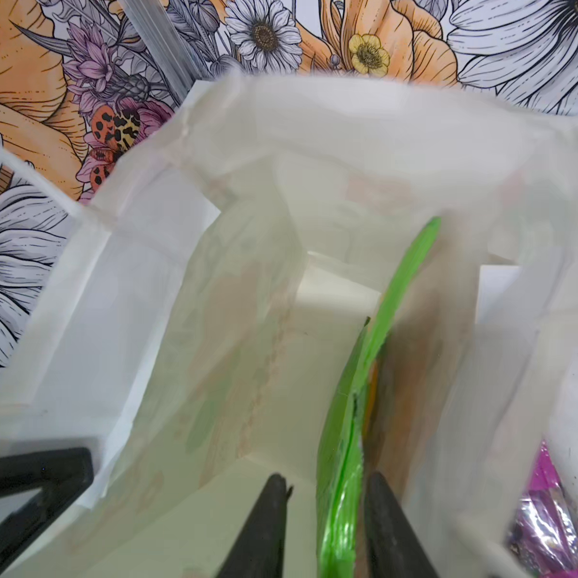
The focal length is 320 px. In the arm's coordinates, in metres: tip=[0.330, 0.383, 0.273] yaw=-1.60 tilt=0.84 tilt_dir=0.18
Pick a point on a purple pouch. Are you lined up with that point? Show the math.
Purple pouch: at (550, 540)
Spot straight below the gripper: (377, 450)
Error right in the image: about 0.125 m
Error up in the image: about -0.052 m
Image right, in the arm's axes = (cos(yaw), sin(yaw)) = (cos(-1.60), sin(-1.60)) = (-0.029, -1.000)
Image up, in the arm's axes = (-sin(yaw), cos(yaw)) = (1.000, -0.029)
Move = error right * image right + error up * image up = 0.125 * (-0.029, -1.000) + (-0.052) * (1.000, -0.029) = (-0.056, -0.123) m
New position = tip + move = (0.330, 0.383) + (-0.056, -0.123) = (0.274, 0.260) m
Distance to move = sqrt((-0.056)^2 + (-0.123)^2) = 0.135 m
Lined up (within 0.02 m)? 0.135 >= 0.02, so no
